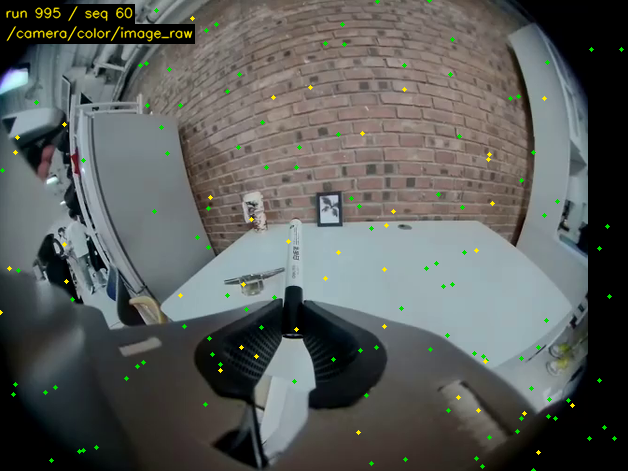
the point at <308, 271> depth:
36.4 centimeters
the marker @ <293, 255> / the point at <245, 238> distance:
53.2 centimeters
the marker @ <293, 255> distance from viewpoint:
14.0 centimeters
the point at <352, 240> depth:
46.8 centimeters
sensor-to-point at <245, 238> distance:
62.3 centimeters
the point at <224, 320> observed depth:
7.0 centimeters
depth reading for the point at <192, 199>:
72.3 centimeters
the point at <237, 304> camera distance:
29.4 centimeters
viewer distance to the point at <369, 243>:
43.2 centimeters
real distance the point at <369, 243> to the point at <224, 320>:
46.2 centimeters
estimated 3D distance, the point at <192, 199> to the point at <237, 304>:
74.1 centimeters
